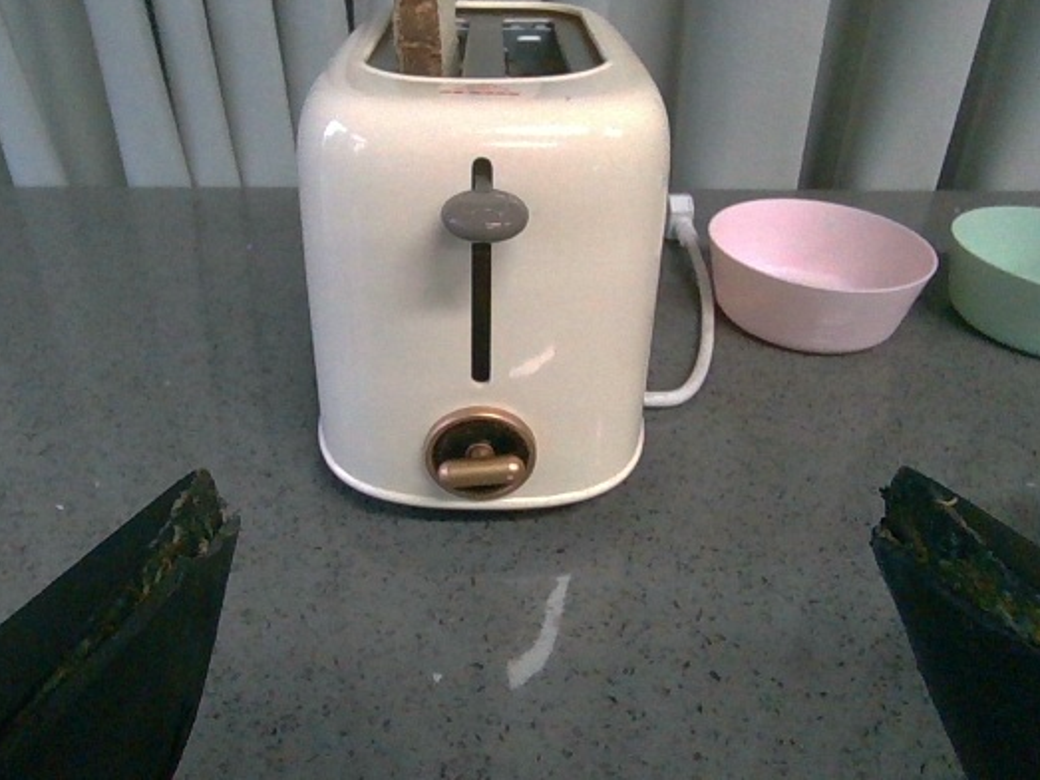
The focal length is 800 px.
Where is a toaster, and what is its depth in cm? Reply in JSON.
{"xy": [484, 207], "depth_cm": 22.1}
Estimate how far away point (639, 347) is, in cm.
28.0
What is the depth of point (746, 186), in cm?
62.8
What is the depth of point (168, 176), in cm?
62.3
